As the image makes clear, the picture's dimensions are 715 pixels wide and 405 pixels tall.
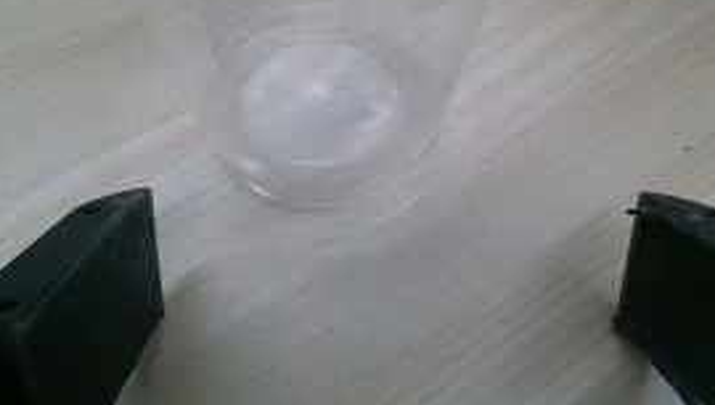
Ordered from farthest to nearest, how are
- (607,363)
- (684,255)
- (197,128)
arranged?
1. (197,128)
2. (607,363)
3. (684,255)

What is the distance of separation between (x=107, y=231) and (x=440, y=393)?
0.06 m

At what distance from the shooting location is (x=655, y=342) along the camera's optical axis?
8.4 centimetres

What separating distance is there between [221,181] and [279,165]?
0.48 inches

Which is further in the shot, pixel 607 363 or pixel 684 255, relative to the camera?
pixel 607 363

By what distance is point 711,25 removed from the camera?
0.13m

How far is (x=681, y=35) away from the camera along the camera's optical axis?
13.2 centimetres

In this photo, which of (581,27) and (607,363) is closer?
(607,363)

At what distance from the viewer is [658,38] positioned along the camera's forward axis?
13.1 cm

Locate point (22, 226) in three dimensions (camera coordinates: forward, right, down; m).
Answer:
(0.106, -0.063, 0.004)

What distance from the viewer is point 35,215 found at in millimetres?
108

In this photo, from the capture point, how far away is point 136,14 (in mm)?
132

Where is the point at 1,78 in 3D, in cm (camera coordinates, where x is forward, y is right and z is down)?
(12.3, -7.8, -2.7)

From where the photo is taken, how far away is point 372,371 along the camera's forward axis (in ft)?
0.31

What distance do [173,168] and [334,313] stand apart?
0.04 meters

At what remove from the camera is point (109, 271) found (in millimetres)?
76

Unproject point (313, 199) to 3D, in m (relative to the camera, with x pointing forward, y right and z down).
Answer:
(0.108, -0.008, -0.001)

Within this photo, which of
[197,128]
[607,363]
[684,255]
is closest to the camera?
[684,255]

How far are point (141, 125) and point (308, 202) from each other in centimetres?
4.0

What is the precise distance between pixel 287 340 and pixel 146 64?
7.0 cm

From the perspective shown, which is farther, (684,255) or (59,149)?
(59,149)

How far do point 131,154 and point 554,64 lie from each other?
0.09 meters

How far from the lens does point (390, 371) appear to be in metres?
0.10
